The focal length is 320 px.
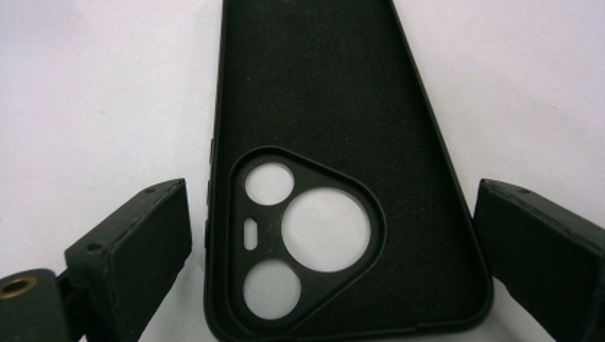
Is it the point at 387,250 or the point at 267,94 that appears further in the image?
the point at 267,94

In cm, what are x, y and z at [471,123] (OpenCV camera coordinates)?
(6.4, -1.8, 11.9)

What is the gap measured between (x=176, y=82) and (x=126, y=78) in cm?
2.5

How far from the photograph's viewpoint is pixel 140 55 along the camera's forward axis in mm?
146

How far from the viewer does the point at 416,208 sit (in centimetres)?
10.3

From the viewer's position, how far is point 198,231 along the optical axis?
106mm

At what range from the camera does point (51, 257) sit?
0.10 metres

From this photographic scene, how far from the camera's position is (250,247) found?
0.335ft

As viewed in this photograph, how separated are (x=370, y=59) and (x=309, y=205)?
0.07 m

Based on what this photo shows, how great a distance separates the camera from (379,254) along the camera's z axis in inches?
3.75

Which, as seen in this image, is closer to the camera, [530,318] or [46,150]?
[530,318]

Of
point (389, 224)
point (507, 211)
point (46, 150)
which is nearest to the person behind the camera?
point (507, 211)

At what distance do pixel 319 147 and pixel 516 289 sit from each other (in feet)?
0.24

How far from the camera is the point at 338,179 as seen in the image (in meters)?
0.11

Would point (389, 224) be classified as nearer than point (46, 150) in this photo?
Yes

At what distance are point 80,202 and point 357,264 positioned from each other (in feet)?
0.33

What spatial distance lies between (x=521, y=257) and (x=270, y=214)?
2.77 inches

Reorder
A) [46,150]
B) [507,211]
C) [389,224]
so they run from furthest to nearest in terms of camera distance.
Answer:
[46,150] → [389,224] → [507,211]

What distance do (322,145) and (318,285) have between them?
0.05m

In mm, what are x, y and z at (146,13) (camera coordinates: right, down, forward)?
(-80, -81, 160)

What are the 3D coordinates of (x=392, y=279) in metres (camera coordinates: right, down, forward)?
(0.024, 0.029, 0.084)

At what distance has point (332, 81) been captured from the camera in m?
0.13

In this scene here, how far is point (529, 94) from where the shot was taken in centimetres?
12.4
